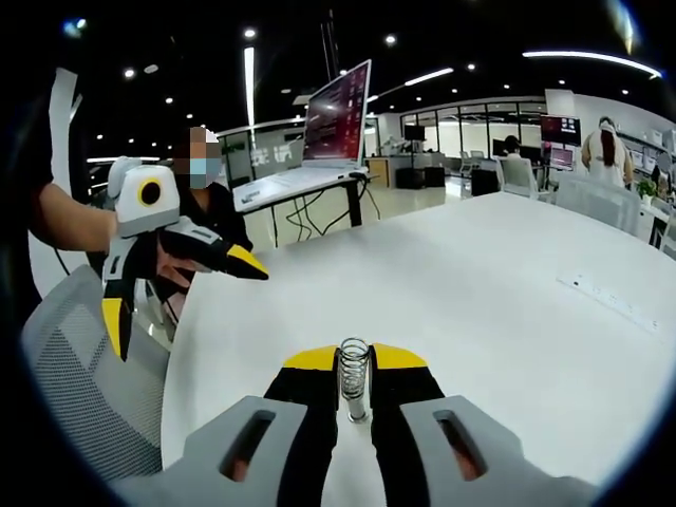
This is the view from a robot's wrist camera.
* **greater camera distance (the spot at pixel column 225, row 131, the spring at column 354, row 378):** spot at pixel column 225, row 131
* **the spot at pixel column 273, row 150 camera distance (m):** 5.11
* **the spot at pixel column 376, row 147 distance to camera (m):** 5.56
